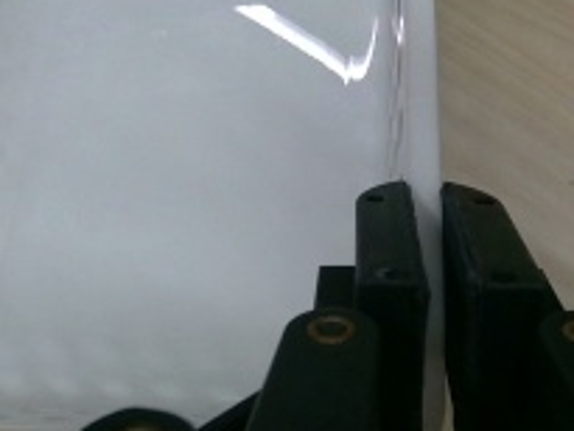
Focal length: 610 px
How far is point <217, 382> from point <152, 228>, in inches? Around 2.0 inches.
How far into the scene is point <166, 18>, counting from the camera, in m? Around 0.214 metres.
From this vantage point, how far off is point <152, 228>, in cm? Around 19.3 centimetres.
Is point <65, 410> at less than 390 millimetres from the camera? Yes.
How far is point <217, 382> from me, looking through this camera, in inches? Around 7.0 inches.
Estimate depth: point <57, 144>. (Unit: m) Around 0.207 metres.
